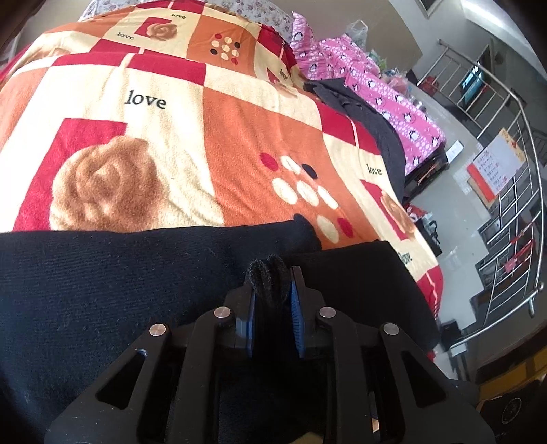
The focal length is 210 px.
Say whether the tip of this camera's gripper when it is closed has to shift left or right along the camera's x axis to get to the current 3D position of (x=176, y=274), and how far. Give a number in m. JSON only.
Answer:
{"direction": "left", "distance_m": 0.046}

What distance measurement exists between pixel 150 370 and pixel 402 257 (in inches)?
14.49

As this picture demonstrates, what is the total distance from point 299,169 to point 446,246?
1.90m

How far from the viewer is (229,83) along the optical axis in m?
0.28

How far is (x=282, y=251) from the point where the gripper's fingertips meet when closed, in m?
0.02

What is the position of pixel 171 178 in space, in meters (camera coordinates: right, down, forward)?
(-0.087, -0.038, 0.166)

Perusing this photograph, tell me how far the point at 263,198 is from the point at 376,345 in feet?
0.57

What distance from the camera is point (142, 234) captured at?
0.10 metres

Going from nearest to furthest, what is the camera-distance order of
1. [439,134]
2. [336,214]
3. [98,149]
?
1. [98,149]
2. [336,214]
3. [439,134]

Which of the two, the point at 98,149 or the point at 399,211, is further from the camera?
the point at 399,211

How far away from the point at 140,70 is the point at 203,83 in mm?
98

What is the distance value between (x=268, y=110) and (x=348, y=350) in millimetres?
345

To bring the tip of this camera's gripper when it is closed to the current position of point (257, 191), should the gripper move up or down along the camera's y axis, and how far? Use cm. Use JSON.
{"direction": "up", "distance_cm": 6.7}

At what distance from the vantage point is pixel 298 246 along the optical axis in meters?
0.16

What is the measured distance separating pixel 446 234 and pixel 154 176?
2071 mm

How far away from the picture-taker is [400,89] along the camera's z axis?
3.473 ft

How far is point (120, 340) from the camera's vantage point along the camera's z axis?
63 millimetres

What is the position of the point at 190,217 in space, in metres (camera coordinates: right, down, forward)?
(-0.063, -0.004, 0.155)

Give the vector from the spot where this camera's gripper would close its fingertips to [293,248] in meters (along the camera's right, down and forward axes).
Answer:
(0.017, -0.016, 0.021)

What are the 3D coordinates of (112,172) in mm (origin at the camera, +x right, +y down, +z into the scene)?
(-132, -41, 135)

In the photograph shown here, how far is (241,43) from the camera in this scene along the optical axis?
560mm

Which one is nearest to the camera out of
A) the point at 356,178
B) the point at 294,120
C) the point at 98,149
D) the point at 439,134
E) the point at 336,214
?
the point at 98,149

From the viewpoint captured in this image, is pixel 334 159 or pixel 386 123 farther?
pixel 386 123

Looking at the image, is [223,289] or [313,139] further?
[313,139]

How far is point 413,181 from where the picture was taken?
1096mm

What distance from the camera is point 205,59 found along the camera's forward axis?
447 mm

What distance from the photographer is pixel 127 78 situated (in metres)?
0.17
